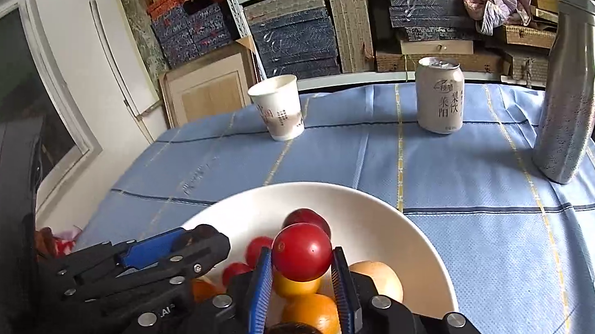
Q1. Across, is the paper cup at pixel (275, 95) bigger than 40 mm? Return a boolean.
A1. true

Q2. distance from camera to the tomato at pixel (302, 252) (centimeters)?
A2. 11.3

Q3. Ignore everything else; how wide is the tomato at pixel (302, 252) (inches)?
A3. 1.1

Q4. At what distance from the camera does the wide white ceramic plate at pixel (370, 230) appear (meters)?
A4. 0.191

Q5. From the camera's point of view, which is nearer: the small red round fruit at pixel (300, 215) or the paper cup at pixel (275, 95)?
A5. small red round fruit

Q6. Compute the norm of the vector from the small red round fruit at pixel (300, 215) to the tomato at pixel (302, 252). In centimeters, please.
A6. 7.9

